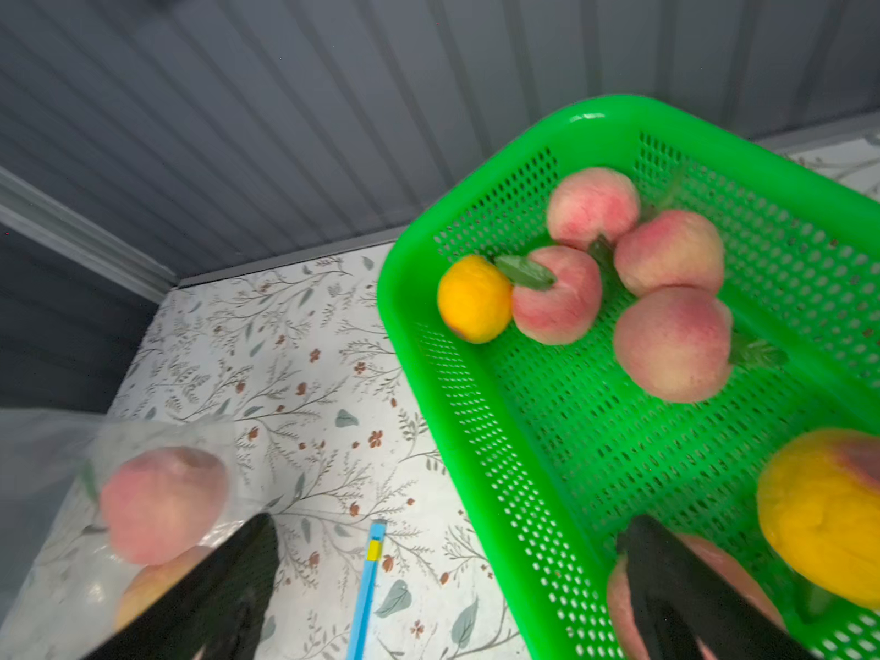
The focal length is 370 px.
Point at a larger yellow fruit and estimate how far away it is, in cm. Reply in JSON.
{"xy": [864, 515], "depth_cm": 16.2}
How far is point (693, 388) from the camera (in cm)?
22.4
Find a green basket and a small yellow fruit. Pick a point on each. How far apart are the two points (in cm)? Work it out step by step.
Green basket: at (401, 321), depth ~ 29.0 cm
Small yellow fruit: at (473, 301), depth ~ 29.8 cm
Offset in the image plane ~ 5.8 cm
Depth offset = 29.8 - 29.0 = 0.8 cm
Straight-line distance = sqrt(offset in the image plane**2 + depth offset**2) = sqrt(5.8**2 + 0.8**2) = 5.9 cm
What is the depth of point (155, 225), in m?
0.567
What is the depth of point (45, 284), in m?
0.564
